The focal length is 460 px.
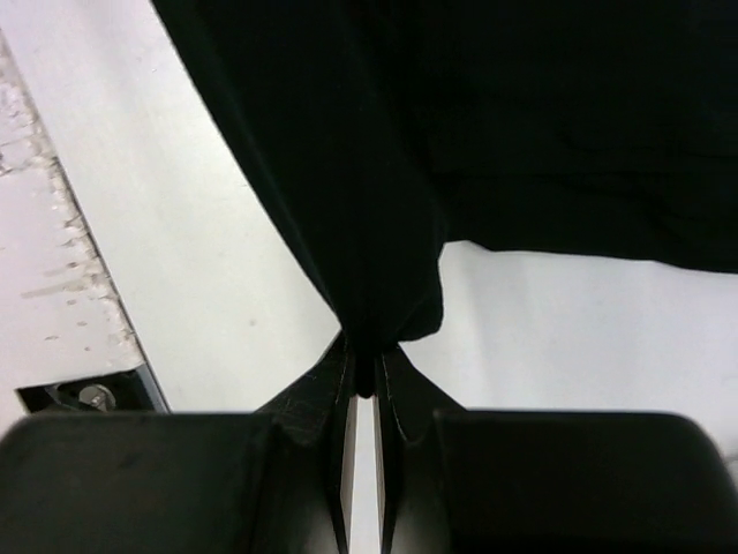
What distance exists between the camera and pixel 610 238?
0.925 feet

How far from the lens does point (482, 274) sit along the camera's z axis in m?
0.300

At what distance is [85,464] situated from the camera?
0.031 meters

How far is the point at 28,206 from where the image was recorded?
1.029 feet

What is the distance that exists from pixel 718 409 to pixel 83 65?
483 mm

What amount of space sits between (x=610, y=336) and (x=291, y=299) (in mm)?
220

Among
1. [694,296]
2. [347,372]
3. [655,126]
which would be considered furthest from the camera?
[694,296]

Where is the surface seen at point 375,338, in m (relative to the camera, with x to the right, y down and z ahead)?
(0.003, 0.018, 0.126)

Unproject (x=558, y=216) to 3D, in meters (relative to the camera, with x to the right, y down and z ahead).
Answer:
(0.120, -0.036, 0.281)

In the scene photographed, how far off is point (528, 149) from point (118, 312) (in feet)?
0.996

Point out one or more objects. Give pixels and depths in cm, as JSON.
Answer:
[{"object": "fabric", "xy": [554, 114], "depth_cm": 25.7}]

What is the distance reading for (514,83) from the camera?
0.252 meters

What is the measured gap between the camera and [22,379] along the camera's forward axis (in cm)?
36.6

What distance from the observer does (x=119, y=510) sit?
0.096 ft

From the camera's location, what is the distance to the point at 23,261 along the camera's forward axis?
32.9 centimetres

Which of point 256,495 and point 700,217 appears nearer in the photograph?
point 256,495

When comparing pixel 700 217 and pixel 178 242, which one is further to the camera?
pixel 178 242

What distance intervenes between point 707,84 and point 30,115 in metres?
0.408
